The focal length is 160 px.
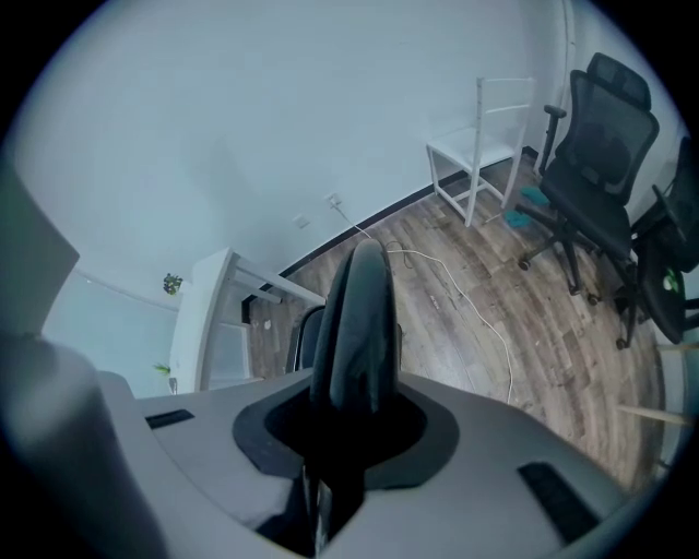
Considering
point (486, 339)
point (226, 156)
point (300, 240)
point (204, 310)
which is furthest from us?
point (300, 240)

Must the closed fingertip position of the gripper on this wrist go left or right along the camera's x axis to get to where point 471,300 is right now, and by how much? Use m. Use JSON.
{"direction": "right", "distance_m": 0.699}

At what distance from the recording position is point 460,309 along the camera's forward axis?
0.821 m

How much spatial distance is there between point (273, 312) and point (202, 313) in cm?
94.9

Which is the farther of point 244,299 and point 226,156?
point 244,299

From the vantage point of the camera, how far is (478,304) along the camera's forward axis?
0.783 meters

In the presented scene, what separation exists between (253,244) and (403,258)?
3.509 ft

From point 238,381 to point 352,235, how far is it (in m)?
1.486

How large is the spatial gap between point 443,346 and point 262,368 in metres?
1.445

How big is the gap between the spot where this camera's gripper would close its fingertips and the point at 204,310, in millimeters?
680

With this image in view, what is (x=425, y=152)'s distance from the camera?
839 mm

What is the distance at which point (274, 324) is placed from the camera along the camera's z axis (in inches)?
54.36

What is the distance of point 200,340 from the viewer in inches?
18.13

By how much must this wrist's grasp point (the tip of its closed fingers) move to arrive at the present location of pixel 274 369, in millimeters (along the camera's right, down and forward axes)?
(-620, 655, 1117)

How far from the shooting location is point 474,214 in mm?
935

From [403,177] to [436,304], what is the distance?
865 mm

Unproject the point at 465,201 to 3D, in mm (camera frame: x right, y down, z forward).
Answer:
(840, -607, 965)

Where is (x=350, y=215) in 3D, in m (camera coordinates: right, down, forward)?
(0.004, -0.511, 1.146)

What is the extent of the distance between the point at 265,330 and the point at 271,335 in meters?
0.103

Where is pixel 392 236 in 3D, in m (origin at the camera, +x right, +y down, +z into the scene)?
(0.318, -0.361, 1.159)

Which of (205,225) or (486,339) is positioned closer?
(486,339)

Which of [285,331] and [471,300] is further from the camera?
[285,331]

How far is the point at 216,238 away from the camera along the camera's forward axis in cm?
92.7

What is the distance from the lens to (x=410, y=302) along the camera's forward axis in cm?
95.8

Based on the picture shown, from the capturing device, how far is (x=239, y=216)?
2.872ft

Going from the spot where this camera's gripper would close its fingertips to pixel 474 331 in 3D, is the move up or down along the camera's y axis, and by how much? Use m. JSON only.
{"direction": "down", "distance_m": 0.198}

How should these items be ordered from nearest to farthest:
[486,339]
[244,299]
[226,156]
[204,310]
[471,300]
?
[204,310]
[226,156]
[486,339]
[471,300]
[244,299]
